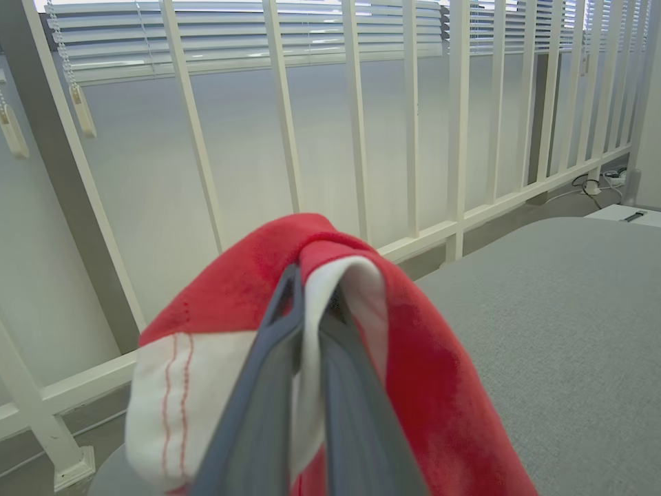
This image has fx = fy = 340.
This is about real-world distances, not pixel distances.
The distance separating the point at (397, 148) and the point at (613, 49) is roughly 128.5 centimetres.
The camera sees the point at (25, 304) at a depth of 60.0 centimetres.
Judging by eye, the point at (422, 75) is 95.8 centimetres from the camera.
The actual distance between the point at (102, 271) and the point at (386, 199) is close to 76.2 centimetres.
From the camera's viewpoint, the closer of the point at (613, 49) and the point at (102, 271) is the point at (102, 271).
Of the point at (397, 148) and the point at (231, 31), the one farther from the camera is the point at (397, 148).
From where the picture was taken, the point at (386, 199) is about 102.9 centimetres away.
